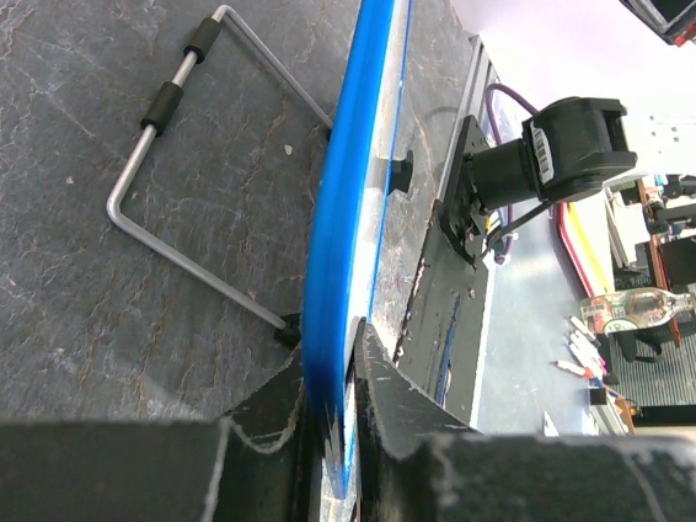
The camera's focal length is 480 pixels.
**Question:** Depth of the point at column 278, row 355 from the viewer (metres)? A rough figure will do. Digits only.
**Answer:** 0.25

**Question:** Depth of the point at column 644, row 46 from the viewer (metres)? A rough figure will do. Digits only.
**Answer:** 0.67

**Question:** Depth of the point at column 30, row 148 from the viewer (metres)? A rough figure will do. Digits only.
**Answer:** 0.17

